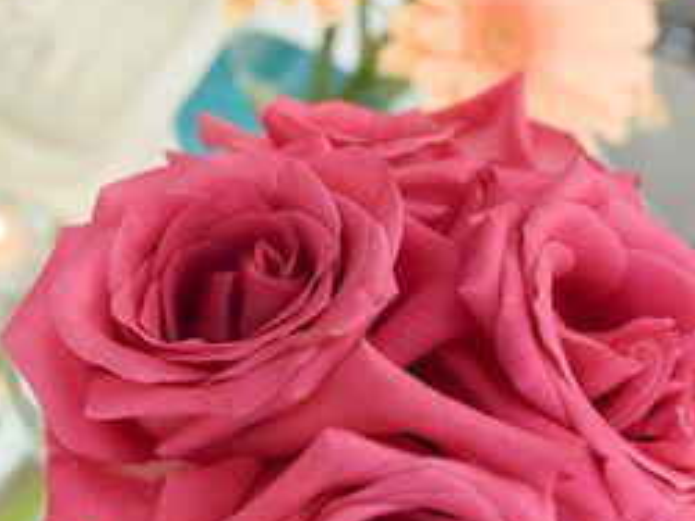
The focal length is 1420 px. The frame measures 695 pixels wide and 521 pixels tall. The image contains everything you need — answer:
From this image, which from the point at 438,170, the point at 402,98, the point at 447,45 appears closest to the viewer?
the point at 438,170

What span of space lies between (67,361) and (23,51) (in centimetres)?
57

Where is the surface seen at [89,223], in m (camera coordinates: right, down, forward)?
(-0.07, -0.01, 0.36)

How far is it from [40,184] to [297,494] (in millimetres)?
601

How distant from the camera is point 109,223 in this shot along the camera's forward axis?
1.17 feet

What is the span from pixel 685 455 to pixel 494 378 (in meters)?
0.05

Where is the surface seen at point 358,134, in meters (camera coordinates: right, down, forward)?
(0.00, -0.04, 0.42)

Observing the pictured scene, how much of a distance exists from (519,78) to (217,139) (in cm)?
10

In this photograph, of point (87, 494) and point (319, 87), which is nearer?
point (87, 494)

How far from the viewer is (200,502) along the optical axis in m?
0.34

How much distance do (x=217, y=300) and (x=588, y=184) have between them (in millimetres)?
107

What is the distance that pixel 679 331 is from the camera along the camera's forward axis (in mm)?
378

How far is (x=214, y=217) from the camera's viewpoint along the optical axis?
362mm

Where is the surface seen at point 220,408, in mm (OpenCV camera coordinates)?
(-30, 34, 328)

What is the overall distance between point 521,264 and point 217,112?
424 millimetres

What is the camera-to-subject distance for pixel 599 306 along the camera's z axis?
1.27 feet

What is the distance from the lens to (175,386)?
1.08 ft

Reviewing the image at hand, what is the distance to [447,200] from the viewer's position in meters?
0.40

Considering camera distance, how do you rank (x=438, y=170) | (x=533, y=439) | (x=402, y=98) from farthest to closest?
(x=402, y=98), (x=438, y=170), (x=533, y=439)

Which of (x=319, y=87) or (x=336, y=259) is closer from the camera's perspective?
(x=336, y=259)

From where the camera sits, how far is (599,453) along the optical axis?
1.11 ft

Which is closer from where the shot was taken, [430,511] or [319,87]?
[430,511]

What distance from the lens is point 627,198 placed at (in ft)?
1.33
